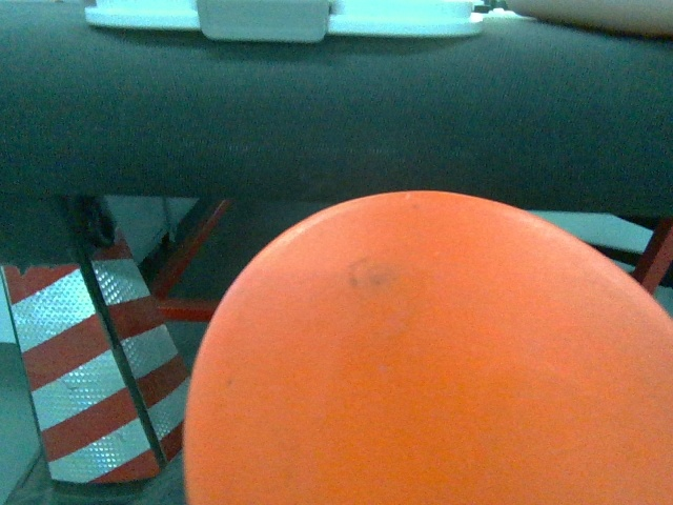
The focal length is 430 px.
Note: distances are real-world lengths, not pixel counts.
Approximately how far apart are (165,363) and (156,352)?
35mm

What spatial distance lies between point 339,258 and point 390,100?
0.142 m

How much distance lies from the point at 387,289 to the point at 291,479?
0.032 m

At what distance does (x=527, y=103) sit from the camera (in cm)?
19.5

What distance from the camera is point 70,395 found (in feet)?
2.104

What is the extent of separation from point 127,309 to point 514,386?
2.258ft

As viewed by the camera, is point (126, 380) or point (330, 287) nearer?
point (330, 287)

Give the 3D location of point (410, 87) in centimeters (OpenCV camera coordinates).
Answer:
(3.1, -8.1, 19.6)

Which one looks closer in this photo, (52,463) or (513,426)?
(513,426)

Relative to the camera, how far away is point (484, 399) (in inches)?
2.42

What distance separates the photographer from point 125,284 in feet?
2.125

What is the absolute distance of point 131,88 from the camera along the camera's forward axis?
0.193 meters

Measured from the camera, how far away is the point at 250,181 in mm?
201

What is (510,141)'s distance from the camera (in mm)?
194

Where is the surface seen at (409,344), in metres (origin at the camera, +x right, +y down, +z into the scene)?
(0.010, 0.013, 0.066)

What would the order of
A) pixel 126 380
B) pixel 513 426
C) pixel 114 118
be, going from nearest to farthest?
pixel 513 426, pixel 114 118, pixel 126 380

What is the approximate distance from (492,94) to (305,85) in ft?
0.283

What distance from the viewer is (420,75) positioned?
0.200 m

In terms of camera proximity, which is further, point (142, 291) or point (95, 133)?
point (142, 291)

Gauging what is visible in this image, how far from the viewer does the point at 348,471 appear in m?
0.058

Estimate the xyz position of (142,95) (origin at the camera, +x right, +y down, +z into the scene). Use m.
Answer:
(-0.091, -0.076, 0.192)

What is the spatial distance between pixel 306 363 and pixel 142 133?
170 mm

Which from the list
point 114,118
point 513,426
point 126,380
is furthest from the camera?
point 126,380
